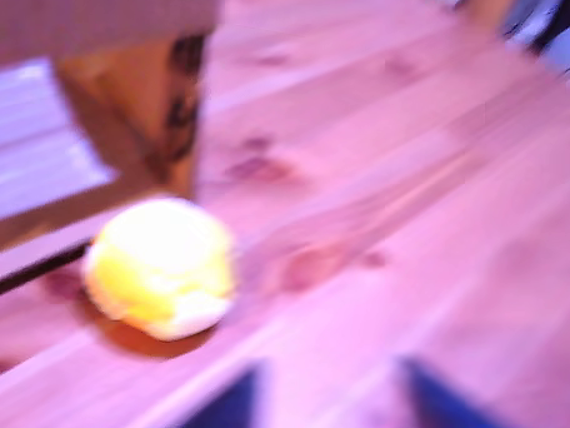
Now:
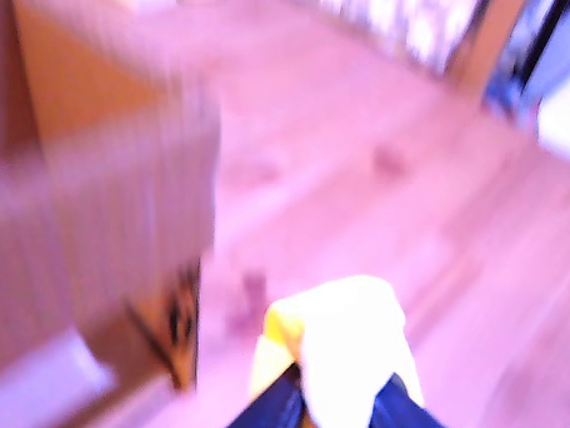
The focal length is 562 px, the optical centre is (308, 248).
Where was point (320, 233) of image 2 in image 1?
[328, 113]
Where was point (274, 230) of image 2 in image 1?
[281, 105]
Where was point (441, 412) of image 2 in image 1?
[442, 266]
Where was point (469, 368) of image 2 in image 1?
[472, 236]
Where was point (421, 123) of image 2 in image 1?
[434, 42]
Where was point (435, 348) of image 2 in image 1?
[439, 216]
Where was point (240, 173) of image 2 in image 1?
[249, 56]
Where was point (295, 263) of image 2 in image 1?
[301, 133]
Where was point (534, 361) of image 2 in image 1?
[538, 238]
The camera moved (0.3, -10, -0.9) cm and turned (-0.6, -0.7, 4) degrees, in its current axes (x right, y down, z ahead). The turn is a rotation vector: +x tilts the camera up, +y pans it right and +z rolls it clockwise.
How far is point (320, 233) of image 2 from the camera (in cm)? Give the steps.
Match in image 1: (328, 113)
Lens distortion: small
Without the rotation = (328, 113) rotated by (0.6, 0.7, -4) degrees = (325, 105)
Shift in y = 105 - 233 = -128 px
Pixels from centre = 105 - 248 = -143 px
Depth = (focal length · move down - pixels from centre · move ahead) / shift = (562 · (-10) - (-143) · (-0.9)) / (-128) = (-5620 - 128.7) / (-128) = -5748.7 / (-128) = 44.9 cm
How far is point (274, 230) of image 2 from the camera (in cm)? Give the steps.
Match in image 1: (281, 105)
Lens distortion: small
Without the rotation = (281, 105) rotated by (0.6, 0.7, -4) degrees = (278, 101)
Shift in y = 101 - 230 = -129 px
Pixels from centre = 101 - 248 = -147 px
Depth = (focal length · move down - pixels from centre · move ahead) / shift = (562 · (-10) - (-147) · (-0.9)) / (-129) = (-5620 - 132.3) / (-129) = -5752.3 / (-129) = 44.6 cm
